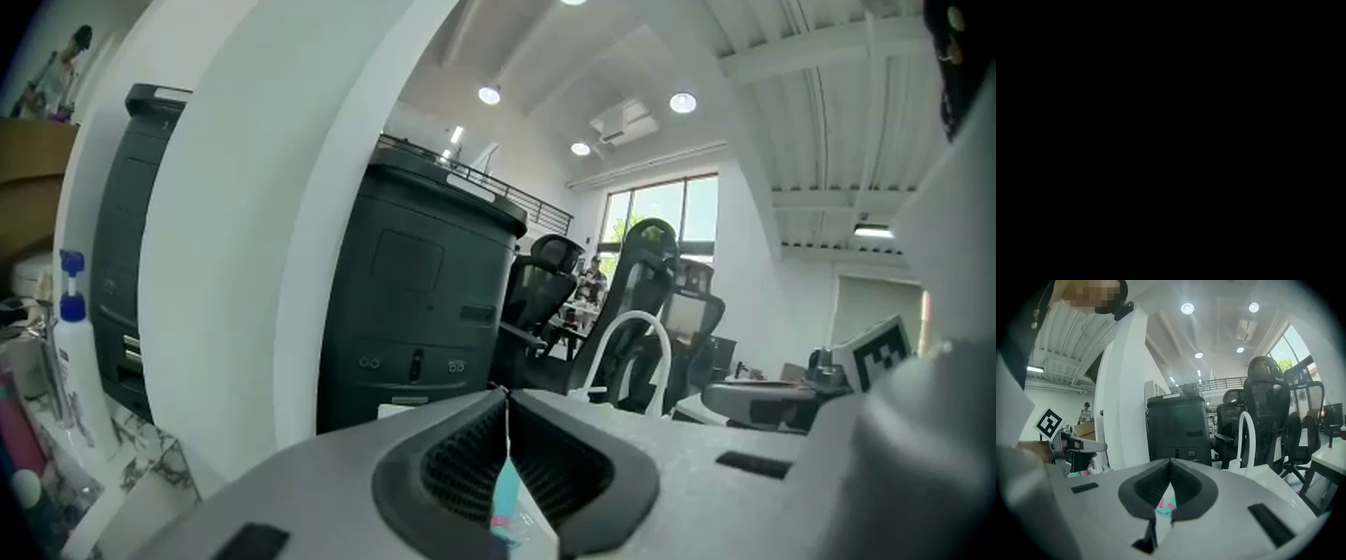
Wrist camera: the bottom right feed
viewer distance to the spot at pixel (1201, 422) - 609 millimeters.
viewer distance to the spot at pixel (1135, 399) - 537 millimeters.
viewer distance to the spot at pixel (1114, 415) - 432 millimeters.
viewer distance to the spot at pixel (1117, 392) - 421 millimeters.
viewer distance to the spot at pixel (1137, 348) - 551 millimeters.
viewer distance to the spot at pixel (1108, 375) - 469 millimeters.
